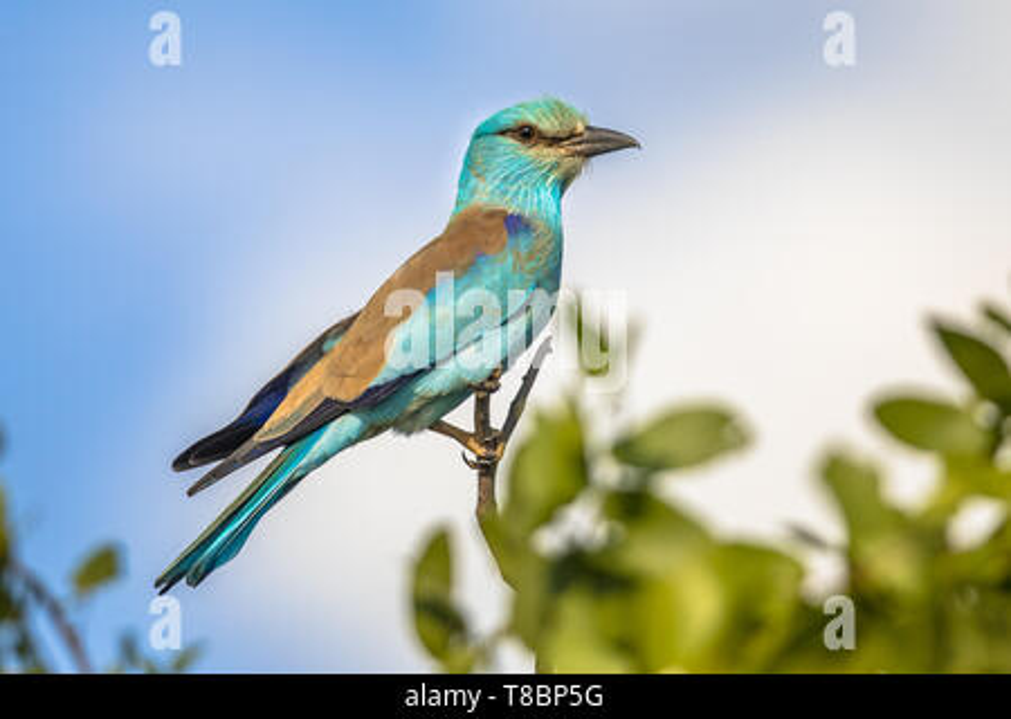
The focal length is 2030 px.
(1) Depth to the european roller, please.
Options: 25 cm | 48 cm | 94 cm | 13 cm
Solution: 94 cm
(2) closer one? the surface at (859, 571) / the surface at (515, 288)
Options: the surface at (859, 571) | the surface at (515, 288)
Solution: the surface at (859, 571)
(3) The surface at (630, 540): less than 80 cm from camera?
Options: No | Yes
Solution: Yes
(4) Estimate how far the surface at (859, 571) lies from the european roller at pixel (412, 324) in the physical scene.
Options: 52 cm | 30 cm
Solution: 52 cm
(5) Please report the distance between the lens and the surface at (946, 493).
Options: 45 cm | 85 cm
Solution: 45 cm
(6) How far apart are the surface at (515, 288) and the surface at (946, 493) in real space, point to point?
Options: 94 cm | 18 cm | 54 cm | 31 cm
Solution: 54 cm
